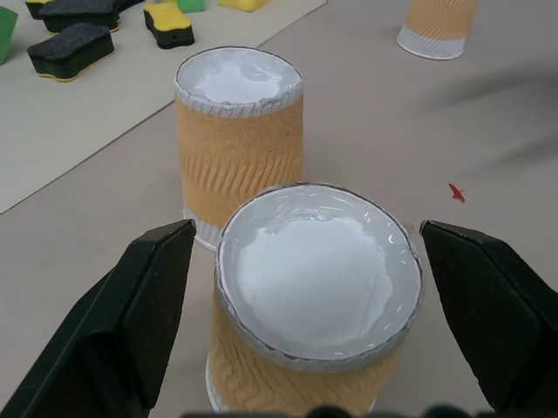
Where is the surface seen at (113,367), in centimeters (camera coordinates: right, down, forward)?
(-3.0, 2.9, 6.2)

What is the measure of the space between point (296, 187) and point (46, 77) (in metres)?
0.291

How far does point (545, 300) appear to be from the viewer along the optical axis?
62 millimetres

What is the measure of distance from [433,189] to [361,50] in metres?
0.196

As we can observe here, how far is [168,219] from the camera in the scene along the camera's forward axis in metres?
0.191

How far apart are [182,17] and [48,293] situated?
28.5 centimetres

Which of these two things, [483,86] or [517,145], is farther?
[483,86]

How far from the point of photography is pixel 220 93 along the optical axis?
0.139 m

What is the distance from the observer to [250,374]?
0.291 feet

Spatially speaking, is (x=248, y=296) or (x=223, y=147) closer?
(x=248, y=296)

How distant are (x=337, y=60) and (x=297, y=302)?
301mm

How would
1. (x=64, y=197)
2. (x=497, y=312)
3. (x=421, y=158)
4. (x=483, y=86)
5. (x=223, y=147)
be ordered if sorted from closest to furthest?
(x=497, y=312) → (x=223, y=147) → (x=64, y=197) → (x=421, y=158) → (x=483, y=86)

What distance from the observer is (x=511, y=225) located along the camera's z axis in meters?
0.199

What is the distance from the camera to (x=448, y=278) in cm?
8.8

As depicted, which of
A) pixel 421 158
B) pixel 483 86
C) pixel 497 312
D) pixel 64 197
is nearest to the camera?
pixel 497 312

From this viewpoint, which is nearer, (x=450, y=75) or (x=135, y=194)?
(x=135, y=194)

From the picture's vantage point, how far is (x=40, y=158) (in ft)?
0.724

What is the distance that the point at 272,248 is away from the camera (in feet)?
0.303

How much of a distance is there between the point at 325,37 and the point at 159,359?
366mm

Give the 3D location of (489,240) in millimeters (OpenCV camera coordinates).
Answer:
(48, 7, 78)

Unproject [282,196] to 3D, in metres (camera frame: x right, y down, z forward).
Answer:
(0.001, -0.004, 0.101)

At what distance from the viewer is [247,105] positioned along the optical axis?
0.435 feet
